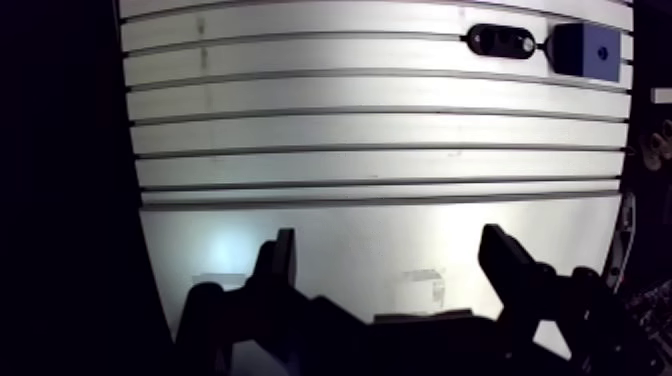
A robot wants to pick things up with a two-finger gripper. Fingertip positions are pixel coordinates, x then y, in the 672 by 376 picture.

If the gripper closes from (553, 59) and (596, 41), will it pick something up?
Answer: No

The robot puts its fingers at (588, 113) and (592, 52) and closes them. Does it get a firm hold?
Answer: No

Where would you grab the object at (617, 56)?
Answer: [[583, 83], [584, 21]]

